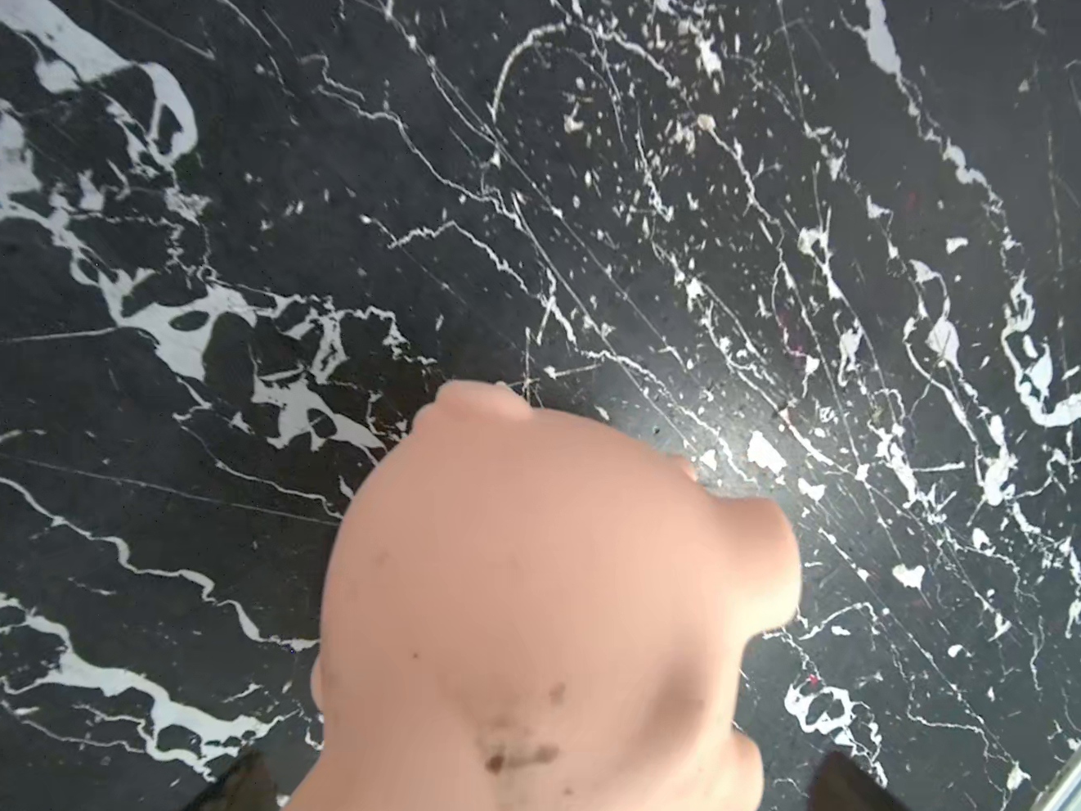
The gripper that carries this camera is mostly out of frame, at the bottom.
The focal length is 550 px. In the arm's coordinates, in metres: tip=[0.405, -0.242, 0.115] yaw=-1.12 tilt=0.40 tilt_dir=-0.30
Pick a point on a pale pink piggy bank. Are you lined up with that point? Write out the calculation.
Pale pink piggy bank: pixel (552, 594)
Where the gripper would land: (545, 775)
Gap right in the image: about 0.003 m
Gap up in the image: about 0.030 m
Image right, in the arm's axes = (cos(yaw), sin(yaw)) = (cos(-1.12), sin(-1.12)) = (0.436, -0.900)
Image up, in the arm's axes = (-sin(yaw), cos(yaw)) = (0.900, 0.436)
Move = gap right * image right + gap up * image up = 0.003 * (0.436, -0.900) + 0.030 * (0.900, 0.436) = (0.028, 0.010) m
Goal = tip + move = (0.405, -0.242) + (0.028, 0.010) = (0.433, -0.232) m
Length of the move = sqrt(0.028^2 + 0.010^2) = 0.030 m
Lined up (within 0.02 m)? 0.030 >= 0.02, so no
